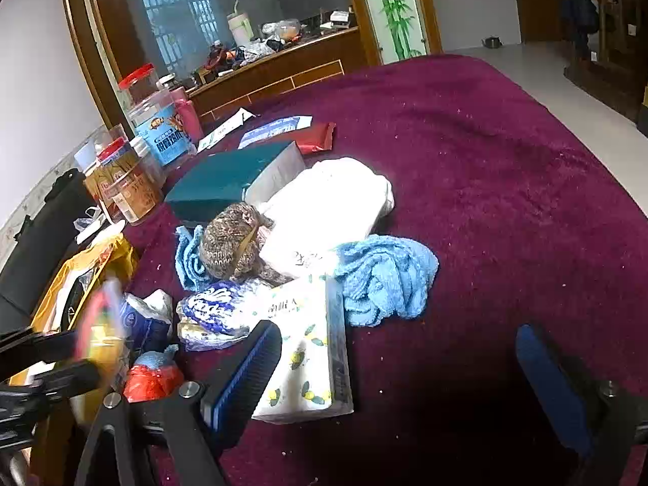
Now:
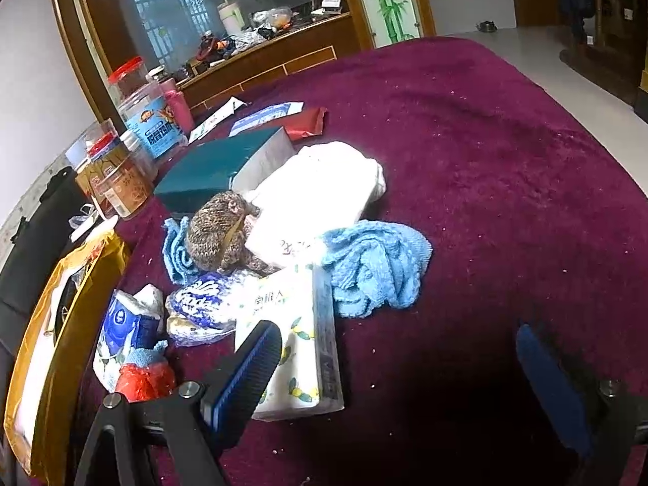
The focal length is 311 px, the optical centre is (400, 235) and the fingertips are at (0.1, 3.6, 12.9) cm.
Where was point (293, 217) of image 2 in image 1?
[307, 230]
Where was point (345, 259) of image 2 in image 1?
[357, 271]
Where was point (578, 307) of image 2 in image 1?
[575, 322]
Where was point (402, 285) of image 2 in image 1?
[410, 296]
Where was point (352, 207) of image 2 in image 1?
[362, 221]
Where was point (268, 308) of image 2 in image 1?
[281, 316]
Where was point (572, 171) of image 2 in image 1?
[572, 189]
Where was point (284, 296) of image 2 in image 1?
[298, 304]
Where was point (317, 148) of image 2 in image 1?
[329, 164]
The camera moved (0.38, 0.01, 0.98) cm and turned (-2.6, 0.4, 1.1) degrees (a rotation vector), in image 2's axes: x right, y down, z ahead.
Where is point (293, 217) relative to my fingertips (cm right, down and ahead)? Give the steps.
Same point in image 1: (307, 230)
Lens distortion: too large to triangulate
Depth by eye ≈ 17.7 cm
Right of the camera ≈ -6.3 cm
Down from the camera ≈ -1.1 cm
From the fingertips = (right, down, depth) - fingertips = (-6.3, -1.1, 17.7) - (0.1, 3.6, 12.9) = (-6.4, -4.7, 4.8) cm
Between the fingers? no
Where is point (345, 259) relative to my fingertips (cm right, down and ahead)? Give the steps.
Same point in image 1: (357, 271)
Lens distortion: small
With the camera's turn undone = (357, 271) rotated by (2.6, -0.4, -1.1) degrees = (356, 258)
Shift in x = 356 - 345 = 11 px
Pixels from centre = 356 - 400 = -44 px
Depth = (focal length * move right - pixels from centre * move ahead) / shift = (311 * 0.38 - (-44) * 0.98) / 11 = (118.18 - (-43.12)) / 11 = 161.3 / 11 = 14.7 cm
Right of the camera = (x - centre x) * depth / focal length = (345 - 400) * 14.7 / 311 = -2.6 cm
Down from the camera = (y - centre y) * depth / focal length = (259 - 235) * 14.7 / 311 = 1.1 cm
From the fingertips = (right, down, depth) - fingertips = (-2.6, 1.1, 14.7) - (0.1, 3.6, 12.9) = (-2.7, -2.5, 1.8) cm
Between the fingers? no
